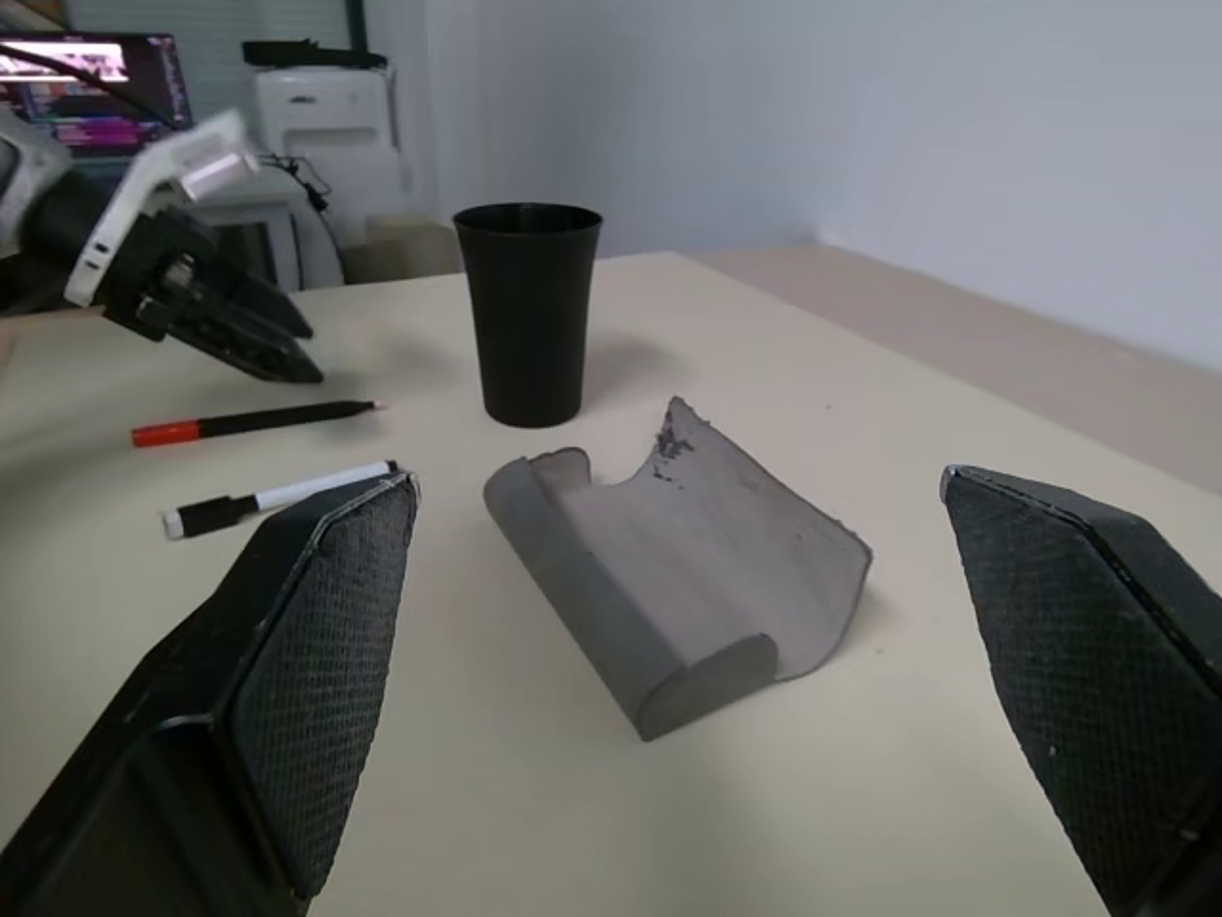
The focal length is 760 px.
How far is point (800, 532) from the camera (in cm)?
29.5
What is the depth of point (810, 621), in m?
0.29
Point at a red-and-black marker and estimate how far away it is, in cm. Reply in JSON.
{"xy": [205, 428], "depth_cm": 41.2}
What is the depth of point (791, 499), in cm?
30.1
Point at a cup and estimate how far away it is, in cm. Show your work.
Location: (527, 362)
Edge pixels: (528, 203), (528, 426)
Size in the image = 426 - 203 = 223 px
True size ≈ 13.3 cm
Depth = focal length × true size / size in the image = 760 × 13.3 / 223 = 45.3 cm
